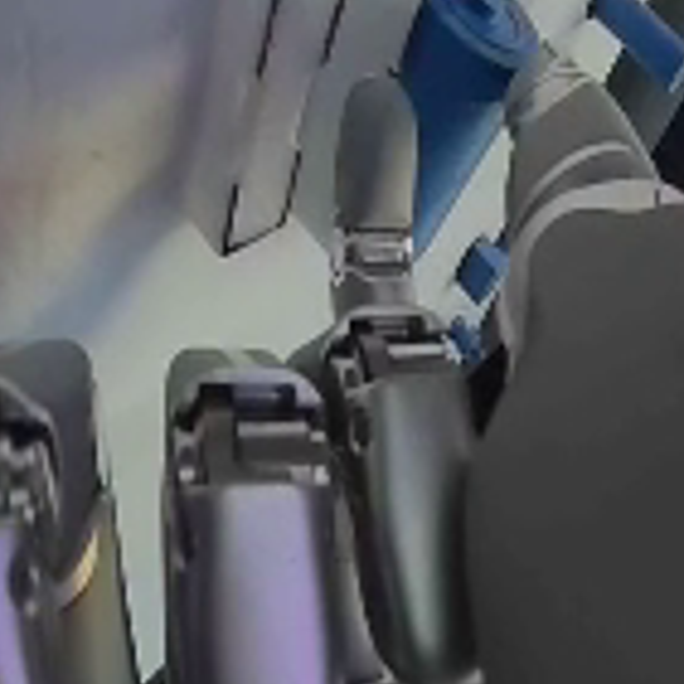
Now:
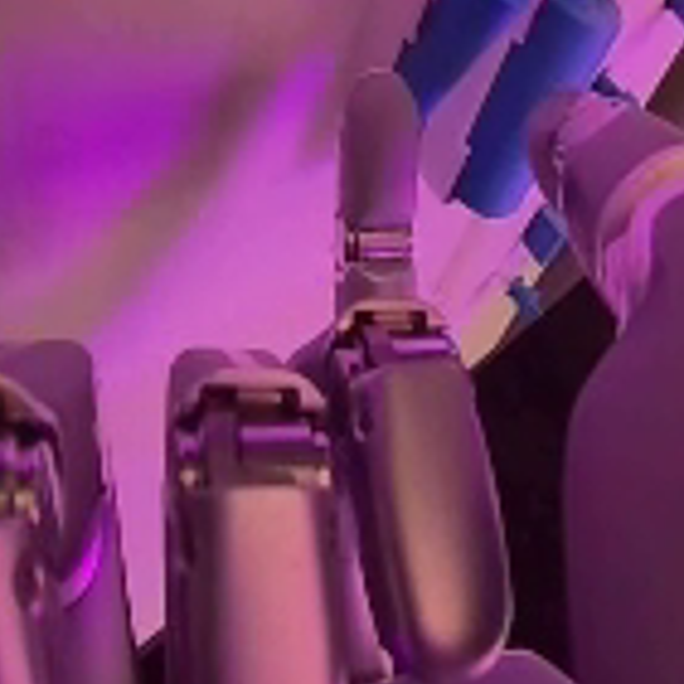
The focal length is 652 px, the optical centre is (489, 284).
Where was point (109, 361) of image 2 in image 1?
out of view
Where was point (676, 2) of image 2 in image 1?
[600, 8]
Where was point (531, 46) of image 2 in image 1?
[412, 64]
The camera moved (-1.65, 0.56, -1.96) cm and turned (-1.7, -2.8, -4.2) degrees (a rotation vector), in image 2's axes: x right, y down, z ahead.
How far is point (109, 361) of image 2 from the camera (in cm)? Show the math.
Match in image 1: out of view, so can't triangulate
Depth by eye ≈ 13.7 cm
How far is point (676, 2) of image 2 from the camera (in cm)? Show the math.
Match in image 1: (600, 8)
Lens distortion: too large to triangulate
Depth by eye ≈ 25.3 cm
